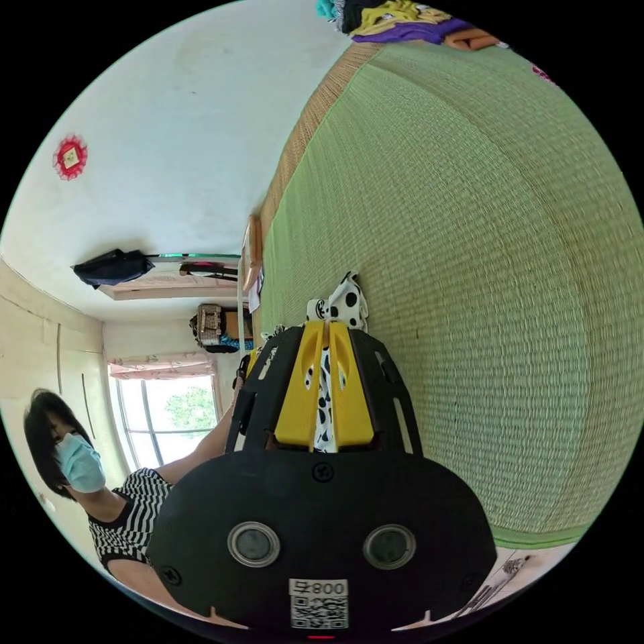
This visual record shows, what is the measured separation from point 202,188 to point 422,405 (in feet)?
3.901

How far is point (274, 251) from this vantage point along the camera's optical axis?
28.39 inches

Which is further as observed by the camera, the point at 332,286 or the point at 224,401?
the point at 224,401

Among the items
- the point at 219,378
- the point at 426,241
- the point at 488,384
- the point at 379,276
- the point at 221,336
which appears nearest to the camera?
the point at 488,384

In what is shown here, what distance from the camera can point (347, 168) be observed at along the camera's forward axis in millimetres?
273

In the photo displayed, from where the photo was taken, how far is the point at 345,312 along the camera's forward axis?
266 millimetres

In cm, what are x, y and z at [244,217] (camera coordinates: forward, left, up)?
(100.4, 50.3, 67.4)

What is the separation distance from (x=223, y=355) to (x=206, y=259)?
2194mm

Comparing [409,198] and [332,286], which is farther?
[332,286]

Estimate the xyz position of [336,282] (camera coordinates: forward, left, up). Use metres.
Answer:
(0.327, -0.020, 0.077)

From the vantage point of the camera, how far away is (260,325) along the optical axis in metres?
1.037

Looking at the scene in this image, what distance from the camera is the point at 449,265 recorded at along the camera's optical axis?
0.492 feet

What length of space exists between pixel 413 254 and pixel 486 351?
0.409 feet

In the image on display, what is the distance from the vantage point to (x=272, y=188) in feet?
2.472

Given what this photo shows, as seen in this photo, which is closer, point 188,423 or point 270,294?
point 270,294

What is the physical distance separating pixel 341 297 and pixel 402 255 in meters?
0.104

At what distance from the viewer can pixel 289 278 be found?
0.555 meters

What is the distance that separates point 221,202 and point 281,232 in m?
0.585

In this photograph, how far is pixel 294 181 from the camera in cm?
50.1

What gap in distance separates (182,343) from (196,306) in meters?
0.900

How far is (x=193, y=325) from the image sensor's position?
2.478 metres

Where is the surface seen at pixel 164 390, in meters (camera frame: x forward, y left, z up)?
(2.593, 2.965, -1.197)

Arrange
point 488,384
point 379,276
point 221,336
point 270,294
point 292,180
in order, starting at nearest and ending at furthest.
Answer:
1. point 488,384
2. point 379,276
3. point 292,180
4. point 270,294
5. point 221,336
